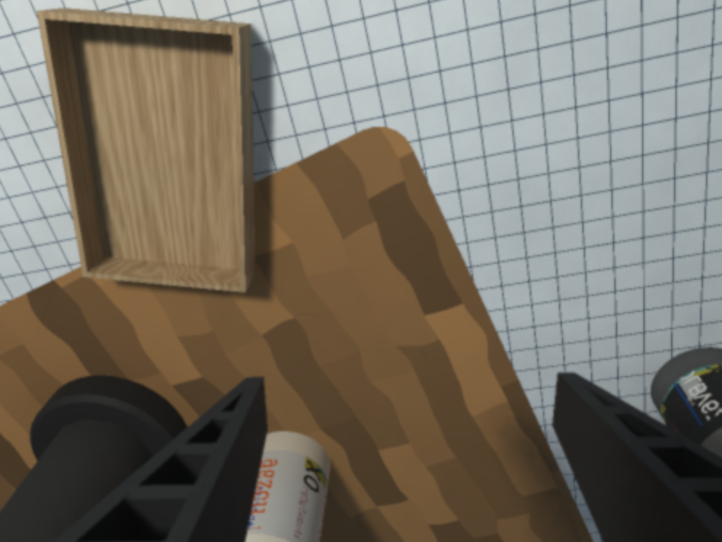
- What depth would a depth sensor at the camera report for the bottle at (x=288, y=496), in millimeters?
- I'd say 302 mm.
- If I'm looking through this camera, how far away is the tray at (x=156, y=144), in millimeters?
- Looks like 263 mm.
- Which is the closer of the two, the surface at (x=124, y=12) or the surface at (x=309, y=445)?
- The nearer one is the surface at (x=124, y=12).
- which is deeper the surface at (x=427, y=375) or the surface at (x=673, y=187)
- The farther one is the surface at (x=427, y=375).
- Estimate the distance between the camera and the surface at (x=542, y=283). Give it in millimeters.
- The depth is 286 mm.
- How much distance separates the camera from the surface at (x=56, y=86), in millimeters?
- Depth: 236 mm.
